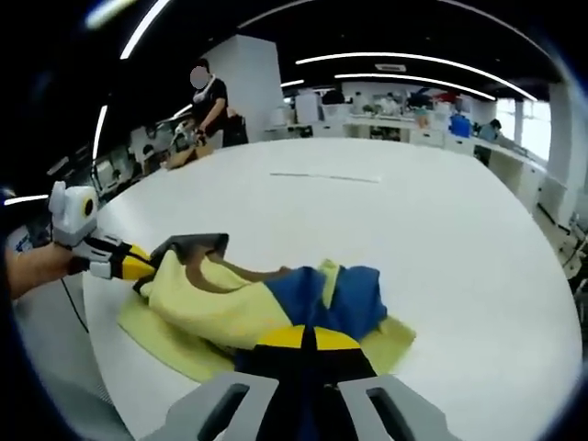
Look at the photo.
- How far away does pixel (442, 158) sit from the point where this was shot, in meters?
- 0.560 m
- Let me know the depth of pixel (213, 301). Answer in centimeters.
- 13.6 cm
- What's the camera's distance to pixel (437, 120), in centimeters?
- 145.0 cm
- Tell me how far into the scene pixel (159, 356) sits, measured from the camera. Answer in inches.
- 5.1 in
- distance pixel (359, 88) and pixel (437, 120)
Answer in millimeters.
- 3772 mm
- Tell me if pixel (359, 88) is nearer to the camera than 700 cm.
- yes
